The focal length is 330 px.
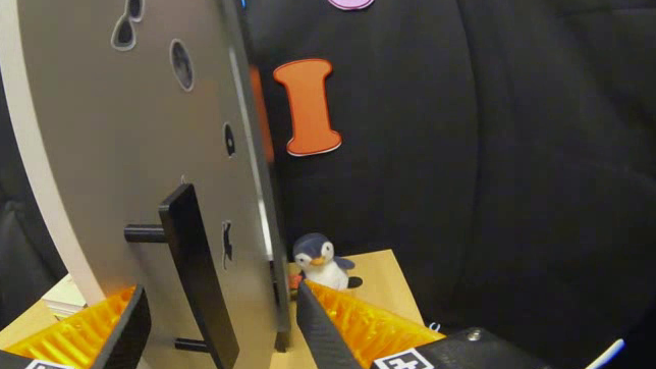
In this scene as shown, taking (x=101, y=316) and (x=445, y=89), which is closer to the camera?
(x=101, y=316)

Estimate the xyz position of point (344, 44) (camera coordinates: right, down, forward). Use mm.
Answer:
(68, -418, 825)

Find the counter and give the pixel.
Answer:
[383,280]

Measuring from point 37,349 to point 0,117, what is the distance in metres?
1.259

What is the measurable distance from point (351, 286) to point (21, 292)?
1171mm

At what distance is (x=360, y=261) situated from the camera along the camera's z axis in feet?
3.184

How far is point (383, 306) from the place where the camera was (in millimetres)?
772

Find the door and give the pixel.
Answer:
(123, 107)

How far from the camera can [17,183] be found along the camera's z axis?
800 mm

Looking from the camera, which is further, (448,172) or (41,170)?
(448,172)

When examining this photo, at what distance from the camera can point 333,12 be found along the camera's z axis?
2.594ft

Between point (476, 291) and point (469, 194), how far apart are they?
440 millimetres

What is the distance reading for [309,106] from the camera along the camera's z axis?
868 mm

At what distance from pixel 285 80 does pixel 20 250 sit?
1.166 metres

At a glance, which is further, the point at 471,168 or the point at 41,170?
the point at 471,168

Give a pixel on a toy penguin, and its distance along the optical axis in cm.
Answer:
(322,262), 75.9 cm

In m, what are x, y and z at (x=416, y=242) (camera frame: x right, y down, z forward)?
(0.294, 0.211, 1.045)

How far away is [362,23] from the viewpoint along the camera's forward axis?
0.809 m

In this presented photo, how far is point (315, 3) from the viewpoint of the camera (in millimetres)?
777

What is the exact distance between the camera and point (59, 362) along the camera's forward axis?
0.063m
